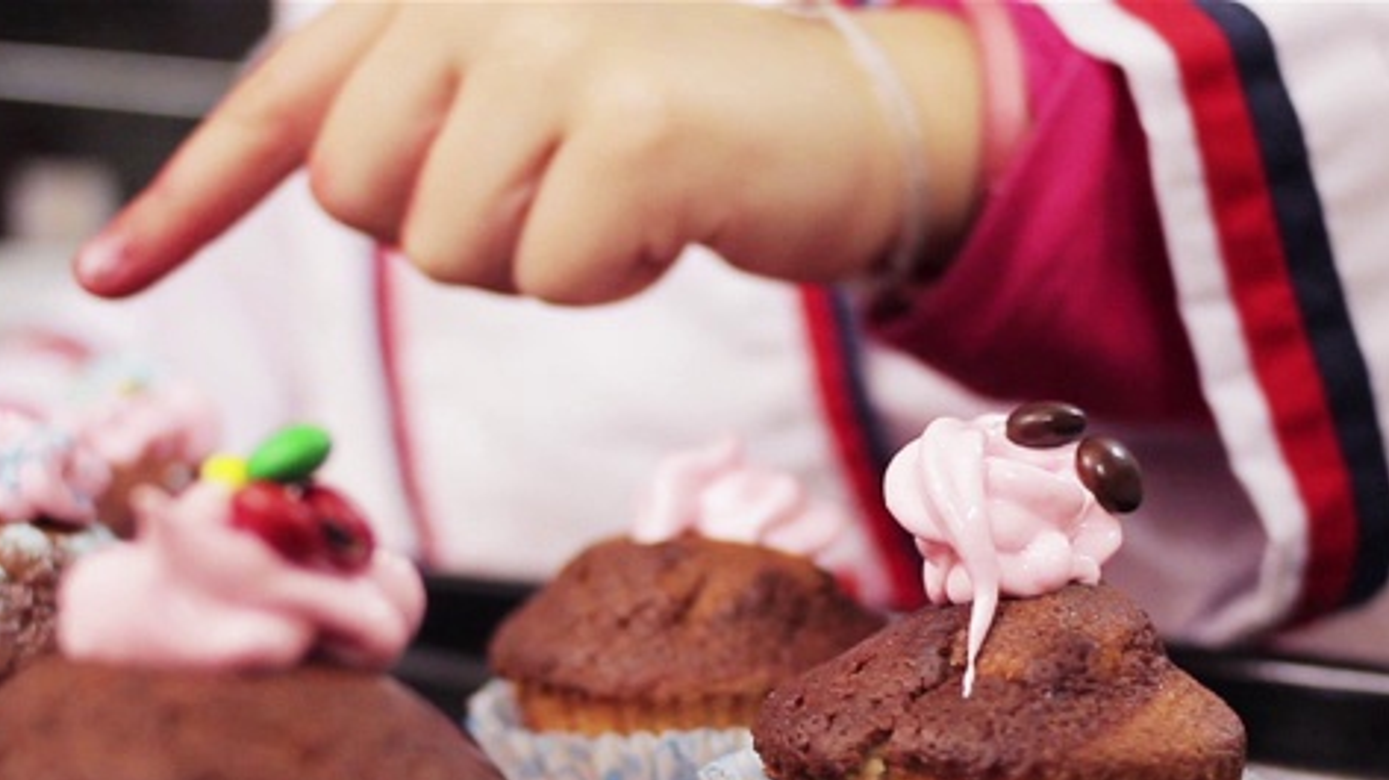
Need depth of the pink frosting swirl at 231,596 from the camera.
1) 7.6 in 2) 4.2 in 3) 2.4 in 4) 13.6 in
4)
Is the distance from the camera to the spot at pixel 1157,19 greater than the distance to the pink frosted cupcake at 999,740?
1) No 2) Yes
2)
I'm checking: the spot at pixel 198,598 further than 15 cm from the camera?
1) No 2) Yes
2)
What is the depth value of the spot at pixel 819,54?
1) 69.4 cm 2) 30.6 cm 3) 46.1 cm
3)
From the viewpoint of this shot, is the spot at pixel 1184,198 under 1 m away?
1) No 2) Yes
2)
